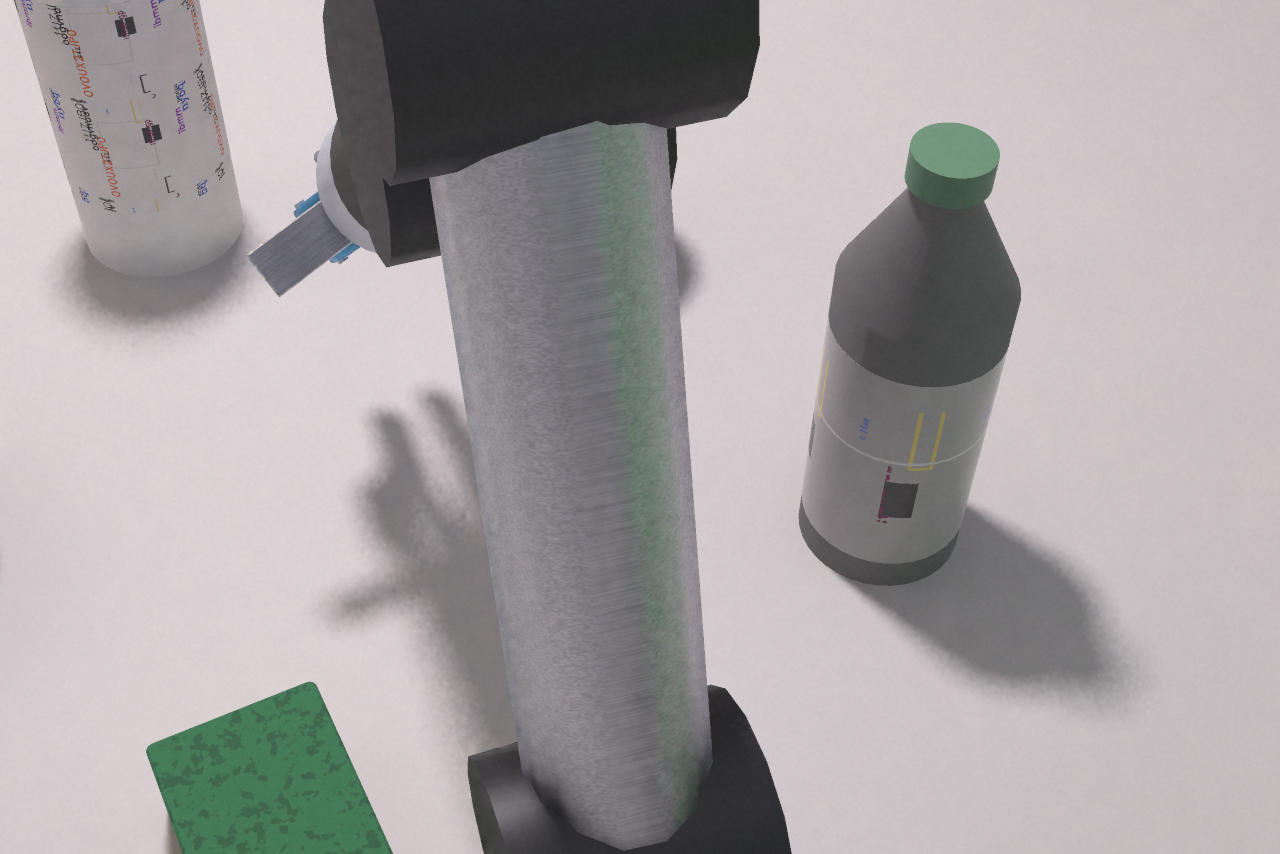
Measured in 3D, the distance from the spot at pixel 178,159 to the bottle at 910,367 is 361 mm.
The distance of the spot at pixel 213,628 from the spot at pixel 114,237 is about 221 mm.
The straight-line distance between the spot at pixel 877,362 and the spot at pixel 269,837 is 265 mm.
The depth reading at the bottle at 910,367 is 576 mm.
